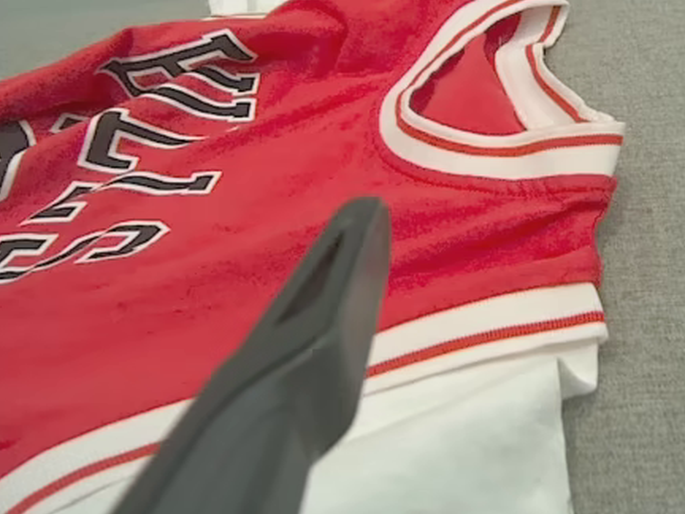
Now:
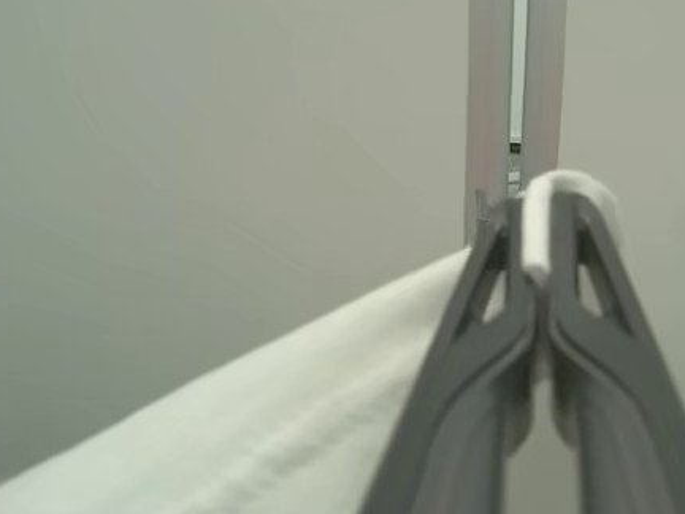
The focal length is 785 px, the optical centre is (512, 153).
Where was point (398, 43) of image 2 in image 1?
out of view
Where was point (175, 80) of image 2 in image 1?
out of view
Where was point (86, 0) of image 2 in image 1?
out of view
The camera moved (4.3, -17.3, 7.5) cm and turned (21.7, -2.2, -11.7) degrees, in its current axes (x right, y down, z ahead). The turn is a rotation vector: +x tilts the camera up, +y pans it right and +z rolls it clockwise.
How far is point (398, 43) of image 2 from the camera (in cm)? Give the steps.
Match in image 1: out of view, so can't triangulate
Depth: about 49.0 cm
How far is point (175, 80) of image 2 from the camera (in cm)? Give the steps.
Match in image 1: out of view, so can't triangulate
Depth: about 50.8 cm
